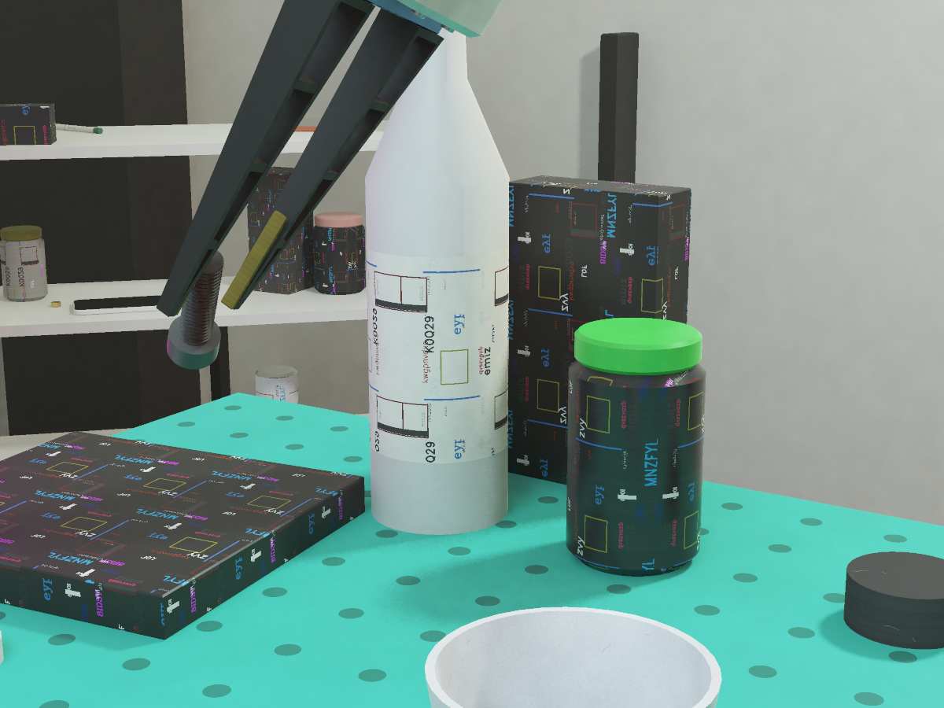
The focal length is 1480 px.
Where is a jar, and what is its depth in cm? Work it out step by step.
Pixel: (636, 445)
Opposite edges: (634, 576), (638, 318)
Span in pixels = sqrt((638 - 634)^2 + (576 - 318)^2) = 258 px
Real span ≈ 12.9 cm
Distance from the camera = focal length * real span / span in pixels = 1480 * 12.9 / 258 = 74.0 cm
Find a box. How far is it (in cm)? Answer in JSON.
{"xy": [154, 528], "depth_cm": 74.1}
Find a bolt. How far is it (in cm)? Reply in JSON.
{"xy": [197, 322], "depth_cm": 52.0}
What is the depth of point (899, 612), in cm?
65.4
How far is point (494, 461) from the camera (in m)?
0.80
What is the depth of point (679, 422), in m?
0.71
